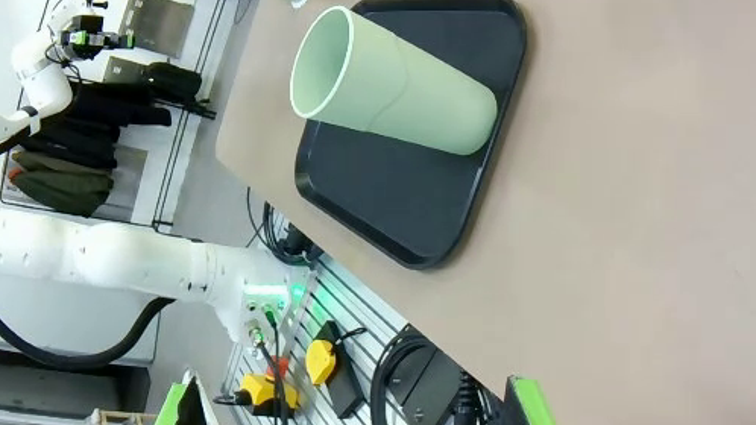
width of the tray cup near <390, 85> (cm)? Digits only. 7.2
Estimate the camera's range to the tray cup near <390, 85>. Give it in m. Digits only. 0.368
